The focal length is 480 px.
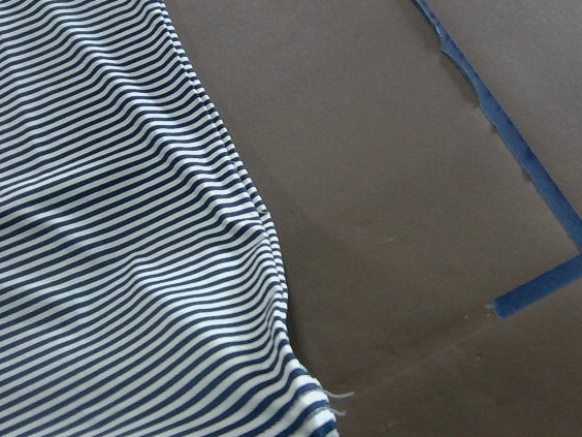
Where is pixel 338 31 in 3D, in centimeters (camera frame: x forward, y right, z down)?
(29.3, 3.0, -11.5)

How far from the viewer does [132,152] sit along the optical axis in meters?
0.28

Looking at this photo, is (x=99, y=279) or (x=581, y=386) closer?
(x=581, y=386)

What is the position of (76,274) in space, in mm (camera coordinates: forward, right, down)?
(266, -120, 31)

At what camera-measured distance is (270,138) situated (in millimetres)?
280

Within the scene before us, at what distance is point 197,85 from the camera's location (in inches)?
11.29

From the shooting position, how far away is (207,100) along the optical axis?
284mm

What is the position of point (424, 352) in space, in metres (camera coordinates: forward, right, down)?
(0.242, 0.067, 0.068)

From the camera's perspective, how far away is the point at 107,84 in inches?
11.49

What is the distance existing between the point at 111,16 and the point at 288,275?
8.15 inches

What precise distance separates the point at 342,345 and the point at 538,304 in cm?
10.1

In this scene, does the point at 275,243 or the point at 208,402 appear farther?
the point at 275,243

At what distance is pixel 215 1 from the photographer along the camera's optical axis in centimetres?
30.8

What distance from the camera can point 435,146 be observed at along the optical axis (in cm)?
26.9

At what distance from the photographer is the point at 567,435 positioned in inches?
8.94

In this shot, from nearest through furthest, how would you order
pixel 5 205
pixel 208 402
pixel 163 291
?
pixel 208 402, pixel 163 291, pixel 5 205

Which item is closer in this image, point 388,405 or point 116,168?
point 388,405

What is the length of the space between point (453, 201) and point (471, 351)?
7.8 cm

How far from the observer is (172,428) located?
231 mm

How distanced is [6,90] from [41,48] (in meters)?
0.04

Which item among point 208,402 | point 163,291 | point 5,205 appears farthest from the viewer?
point 5,205

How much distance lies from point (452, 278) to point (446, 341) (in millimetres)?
32

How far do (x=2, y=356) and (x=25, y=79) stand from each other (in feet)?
0.56
